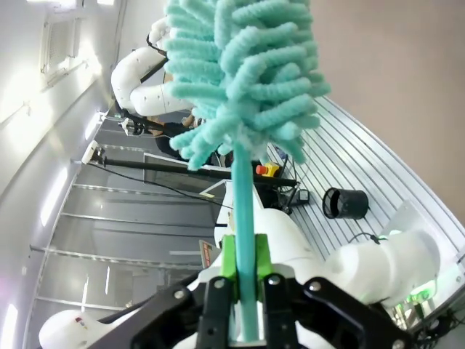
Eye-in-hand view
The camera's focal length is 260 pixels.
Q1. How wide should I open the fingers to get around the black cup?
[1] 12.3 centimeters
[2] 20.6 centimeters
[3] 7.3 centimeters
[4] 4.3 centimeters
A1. 3

